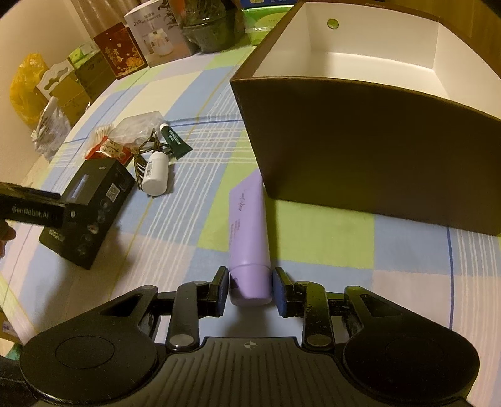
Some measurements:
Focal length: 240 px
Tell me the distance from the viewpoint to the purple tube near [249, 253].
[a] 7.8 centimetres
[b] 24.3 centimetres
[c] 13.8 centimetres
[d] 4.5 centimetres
c
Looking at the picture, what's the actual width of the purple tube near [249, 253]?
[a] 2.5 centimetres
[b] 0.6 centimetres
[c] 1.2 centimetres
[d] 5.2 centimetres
a
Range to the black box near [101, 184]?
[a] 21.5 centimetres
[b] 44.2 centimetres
a
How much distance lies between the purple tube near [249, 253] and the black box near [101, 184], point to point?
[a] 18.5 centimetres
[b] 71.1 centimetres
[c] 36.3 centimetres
a
